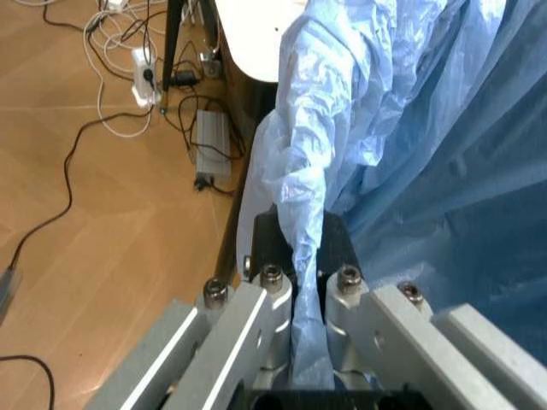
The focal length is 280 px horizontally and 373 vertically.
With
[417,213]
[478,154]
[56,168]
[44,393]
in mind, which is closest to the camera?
[478,154]

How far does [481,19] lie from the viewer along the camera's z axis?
14.2 centimetres

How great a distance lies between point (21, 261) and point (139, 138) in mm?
480

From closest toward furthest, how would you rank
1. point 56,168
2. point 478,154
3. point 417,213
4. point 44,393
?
point 478,154 → point 417,213 → point 44,393 → point 56,168

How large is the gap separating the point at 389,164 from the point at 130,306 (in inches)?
33.82

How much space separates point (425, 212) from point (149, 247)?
0.90 meters

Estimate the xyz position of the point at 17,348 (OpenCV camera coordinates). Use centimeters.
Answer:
(-66.4, 27.8, 71.1)

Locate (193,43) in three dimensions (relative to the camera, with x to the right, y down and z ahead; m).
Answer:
(-0.406, -0.619, 1.405)

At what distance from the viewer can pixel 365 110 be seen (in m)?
0.14

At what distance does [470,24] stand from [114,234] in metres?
0.99

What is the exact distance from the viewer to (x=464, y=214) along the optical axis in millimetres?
195

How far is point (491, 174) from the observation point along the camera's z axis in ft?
0.59

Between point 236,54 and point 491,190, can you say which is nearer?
point 491,190

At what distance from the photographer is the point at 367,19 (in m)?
0.13

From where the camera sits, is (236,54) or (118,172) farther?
(118,172)

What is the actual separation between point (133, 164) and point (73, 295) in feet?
1.30

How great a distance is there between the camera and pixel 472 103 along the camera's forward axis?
170 mm

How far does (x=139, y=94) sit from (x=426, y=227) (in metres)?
1.20

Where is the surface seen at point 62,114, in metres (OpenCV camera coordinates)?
(-0.793, -0.257, 1.030)

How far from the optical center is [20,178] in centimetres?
89.1

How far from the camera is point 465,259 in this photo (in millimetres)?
203

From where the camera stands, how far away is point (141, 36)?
4.371ft

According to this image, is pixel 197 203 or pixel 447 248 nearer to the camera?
pixel 447 248
